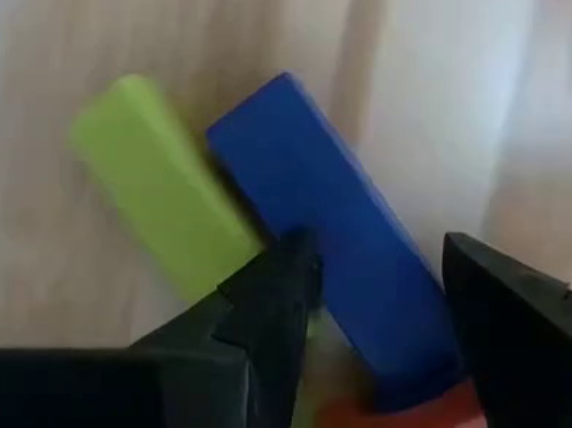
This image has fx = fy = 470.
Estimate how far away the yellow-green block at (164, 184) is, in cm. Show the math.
True span ≈ 2.3 cm
Endpoints: (122, 215), (202, 158)
Apparent span = √((202 − 122)² + (215 − 158)²) = 98 px
Distance = focal length × true span ÷ apparent span = 470 × 2.3 ÷ 98 = 11.0 cm
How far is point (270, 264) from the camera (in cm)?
8.6
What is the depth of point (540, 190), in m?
0.12
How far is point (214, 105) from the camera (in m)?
0.12
